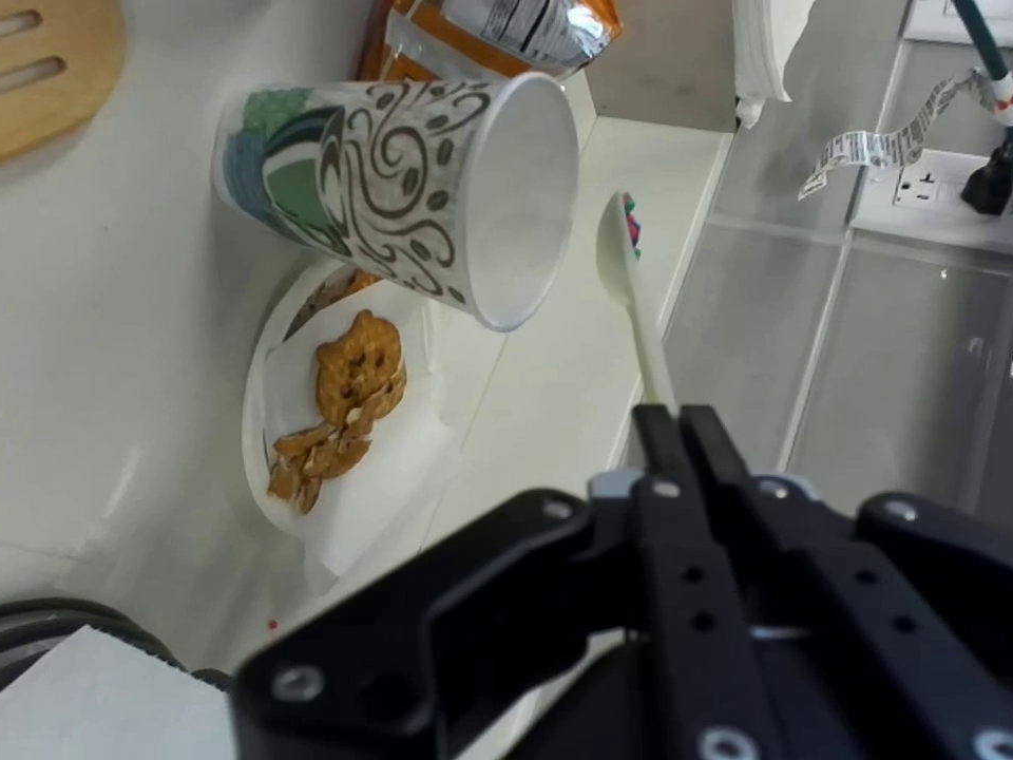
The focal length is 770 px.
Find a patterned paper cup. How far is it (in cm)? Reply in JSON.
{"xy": [411, 175], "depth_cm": 23.8}
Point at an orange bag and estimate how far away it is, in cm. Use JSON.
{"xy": [434, 38], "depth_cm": 32.5}
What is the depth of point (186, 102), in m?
0.263
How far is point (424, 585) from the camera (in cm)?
10.3
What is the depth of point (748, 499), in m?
0.127
